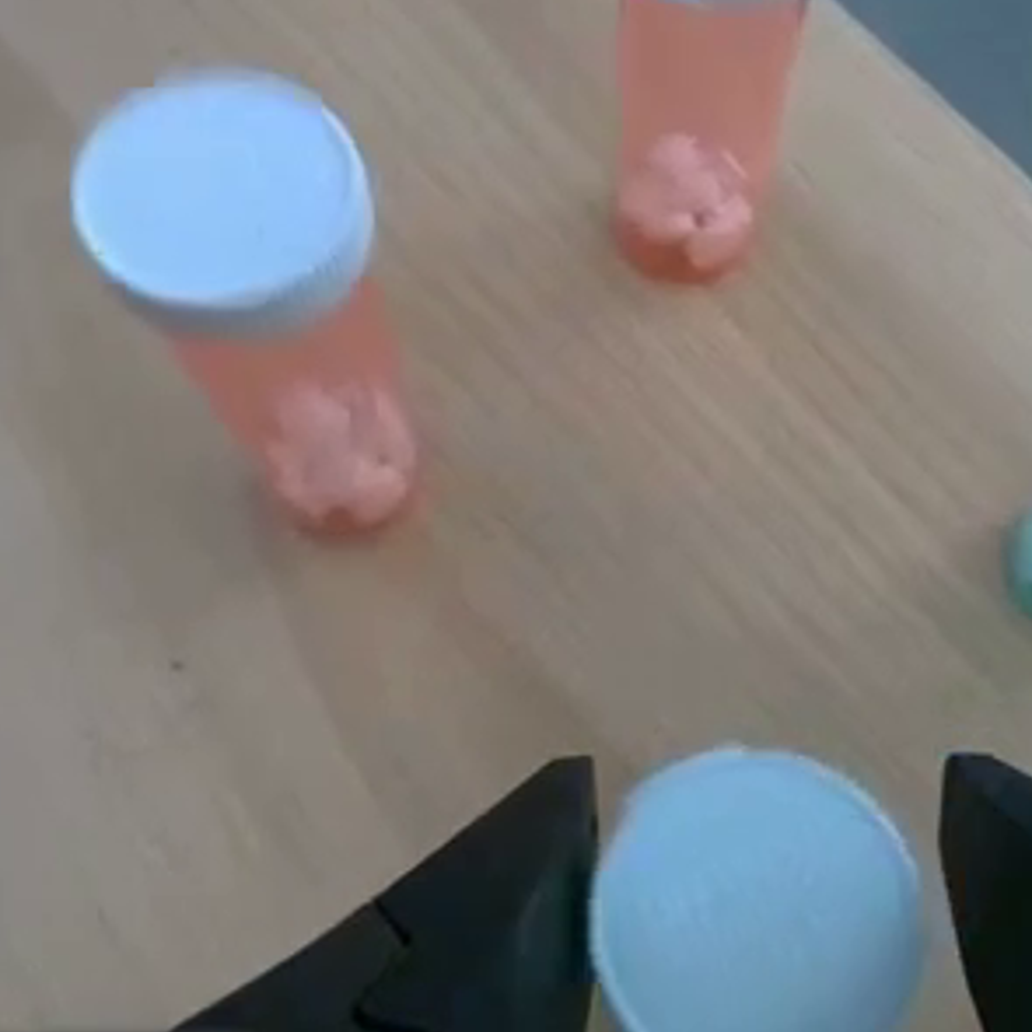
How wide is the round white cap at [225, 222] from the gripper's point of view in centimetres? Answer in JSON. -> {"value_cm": 2.6}
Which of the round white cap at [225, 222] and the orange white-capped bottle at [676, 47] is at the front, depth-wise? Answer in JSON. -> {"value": "round white cap"}
